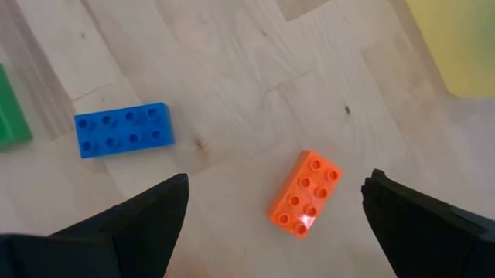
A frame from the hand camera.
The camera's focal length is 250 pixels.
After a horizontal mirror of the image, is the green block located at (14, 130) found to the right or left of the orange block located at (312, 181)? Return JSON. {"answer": "right"}
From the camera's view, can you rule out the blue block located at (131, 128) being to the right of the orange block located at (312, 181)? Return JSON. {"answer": "yes"}
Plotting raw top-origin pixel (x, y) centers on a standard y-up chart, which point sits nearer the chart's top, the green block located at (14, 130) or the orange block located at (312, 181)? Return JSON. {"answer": "the orange block"}
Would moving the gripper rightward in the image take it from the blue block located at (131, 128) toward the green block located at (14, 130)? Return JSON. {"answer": "no"}
